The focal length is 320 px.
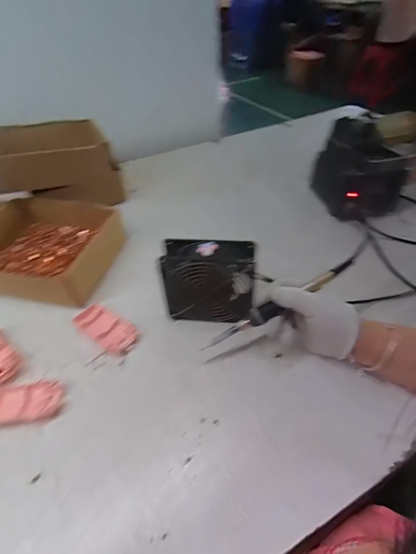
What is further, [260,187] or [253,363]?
[260,187]

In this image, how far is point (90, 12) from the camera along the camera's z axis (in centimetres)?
89.9

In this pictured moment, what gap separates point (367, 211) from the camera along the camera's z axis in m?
0.580

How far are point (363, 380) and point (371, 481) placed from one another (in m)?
0.109

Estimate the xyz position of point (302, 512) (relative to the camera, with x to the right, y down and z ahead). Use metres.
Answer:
(0.089, 0.224, 0.305)

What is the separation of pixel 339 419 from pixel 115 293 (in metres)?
0.381

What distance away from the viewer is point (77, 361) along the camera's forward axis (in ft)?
1.416

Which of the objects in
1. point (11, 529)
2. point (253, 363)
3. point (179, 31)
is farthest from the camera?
point (179, 31)

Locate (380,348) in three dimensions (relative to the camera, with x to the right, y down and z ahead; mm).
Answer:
(200, 82, 372)

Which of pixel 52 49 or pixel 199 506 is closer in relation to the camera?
pixel 199 506

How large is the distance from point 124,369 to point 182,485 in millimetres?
155

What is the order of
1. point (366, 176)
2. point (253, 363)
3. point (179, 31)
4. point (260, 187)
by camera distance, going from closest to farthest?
point (253, 363)
point (366, 176)
point (260, 187)
point (179, 31)

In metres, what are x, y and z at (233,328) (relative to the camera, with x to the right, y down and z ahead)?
(0.032, 0.064, 0.396)

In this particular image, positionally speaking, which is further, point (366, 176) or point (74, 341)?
point (366, 176)

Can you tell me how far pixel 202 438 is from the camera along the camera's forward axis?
1.158ft

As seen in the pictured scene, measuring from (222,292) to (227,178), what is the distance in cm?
42.2

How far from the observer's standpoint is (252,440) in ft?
1.151

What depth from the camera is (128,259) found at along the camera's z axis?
0.555m

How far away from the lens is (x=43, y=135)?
2.167 ft

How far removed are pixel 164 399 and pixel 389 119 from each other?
2.750 feet

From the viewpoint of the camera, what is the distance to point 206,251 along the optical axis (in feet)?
1.258

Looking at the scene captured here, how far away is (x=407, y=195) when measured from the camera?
0.665m

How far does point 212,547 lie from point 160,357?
0.206 meters
